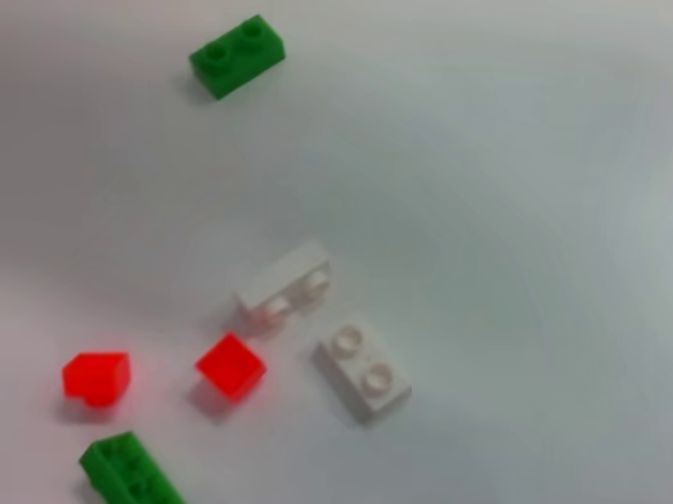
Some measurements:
Operator: So how far away from us is the dark red block at pixel [233, 369] in this picture?
Robot: About 24.5 centimetres.
Operator: The dark red block at pixel [233, 369] — how wide is it in reality?
Robot: About 1.7 centimetres.
